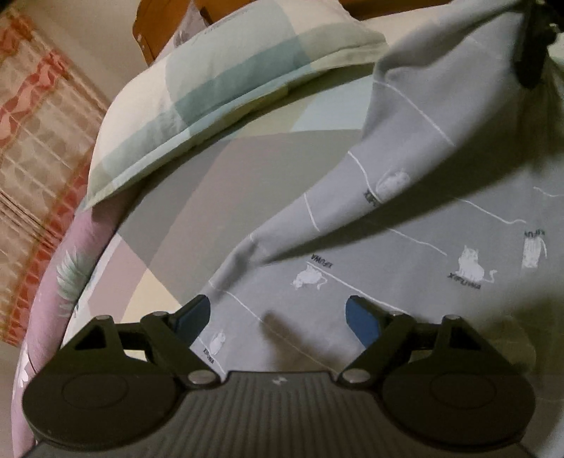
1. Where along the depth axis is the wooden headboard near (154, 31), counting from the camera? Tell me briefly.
Somewhere near 0.894 meters.
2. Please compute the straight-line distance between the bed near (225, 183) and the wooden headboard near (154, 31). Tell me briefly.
roughly 1.240 meters
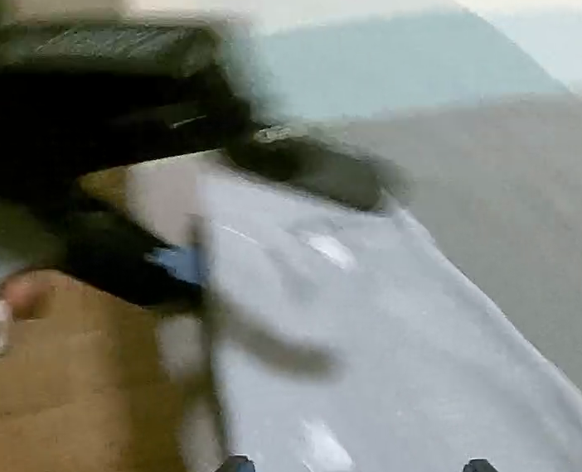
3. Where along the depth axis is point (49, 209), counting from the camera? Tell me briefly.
Somewhere near 0.204 meters.
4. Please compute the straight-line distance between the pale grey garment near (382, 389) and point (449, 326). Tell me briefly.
roughly 0.043 meters
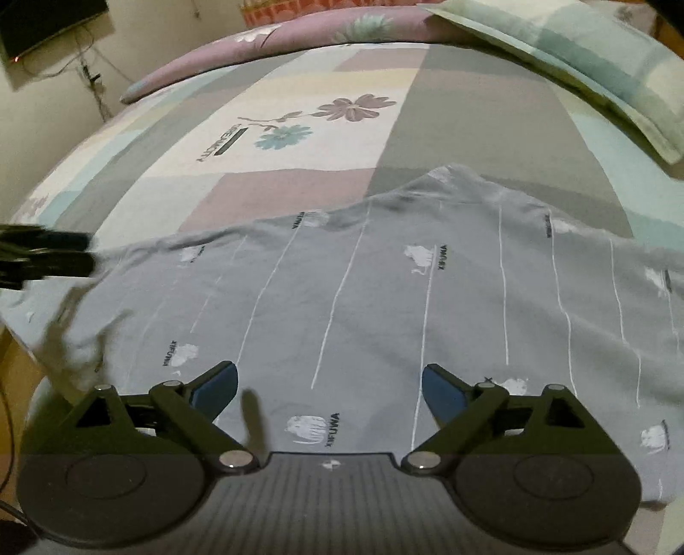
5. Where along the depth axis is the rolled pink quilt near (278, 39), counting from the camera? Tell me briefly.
Somewhere near 0.719 meters.
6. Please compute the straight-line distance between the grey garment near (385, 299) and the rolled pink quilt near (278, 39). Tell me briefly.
roughly 0.964 meters
